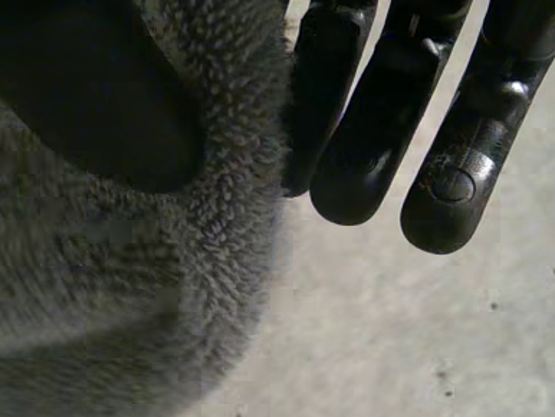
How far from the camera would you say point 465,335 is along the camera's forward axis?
68.7 centimetres

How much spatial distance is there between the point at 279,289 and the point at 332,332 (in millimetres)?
77

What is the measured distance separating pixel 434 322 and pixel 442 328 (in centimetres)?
1.2

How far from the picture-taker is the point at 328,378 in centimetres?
60.8

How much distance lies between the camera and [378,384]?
628 mm

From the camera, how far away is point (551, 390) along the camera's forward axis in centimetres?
70.7

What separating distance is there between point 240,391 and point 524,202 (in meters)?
0.473

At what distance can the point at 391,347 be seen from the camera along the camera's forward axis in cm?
64.7

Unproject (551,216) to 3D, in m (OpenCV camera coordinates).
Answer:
(0.381, 0.011, 0.793)

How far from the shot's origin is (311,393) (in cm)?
59.6

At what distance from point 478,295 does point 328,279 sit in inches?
8.14

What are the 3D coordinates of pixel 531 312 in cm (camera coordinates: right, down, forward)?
(32.9, 13.5, 73.2)

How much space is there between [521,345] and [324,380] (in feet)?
0.913

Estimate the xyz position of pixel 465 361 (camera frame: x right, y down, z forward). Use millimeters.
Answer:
(226, 184, 676)

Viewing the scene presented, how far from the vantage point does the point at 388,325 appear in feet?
2.145

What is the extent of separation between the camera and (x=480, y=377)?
0.677 metres

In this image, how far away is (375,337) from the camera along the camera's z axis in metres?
0.644
